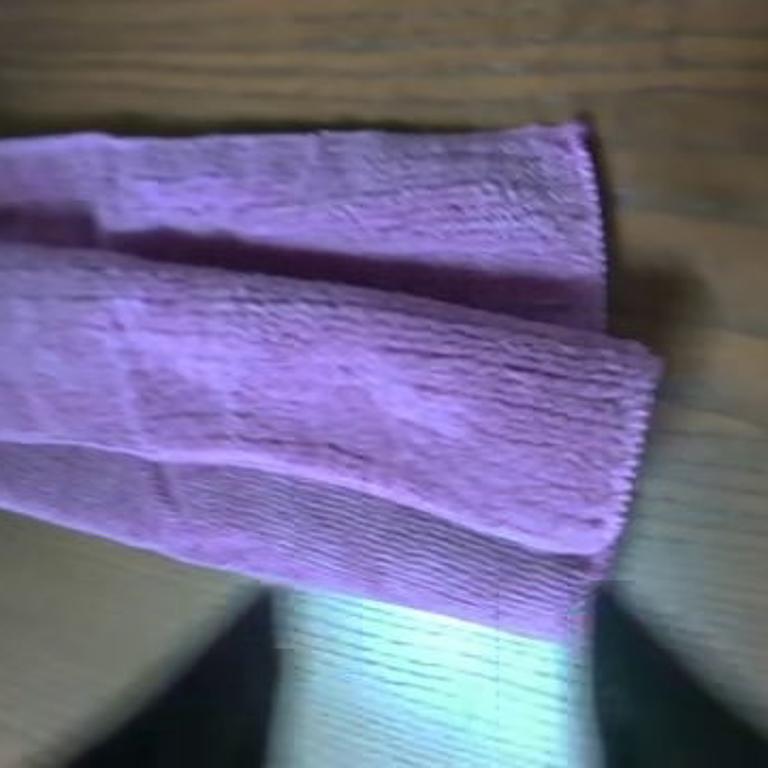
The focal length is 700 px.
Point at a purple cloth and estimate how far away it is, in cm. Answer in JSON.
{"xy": [267, 370], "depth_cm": 19.1}
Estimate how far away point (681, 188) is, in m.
0.16
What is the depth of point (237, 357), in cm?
19.2
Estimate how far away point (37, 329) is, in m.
0.21
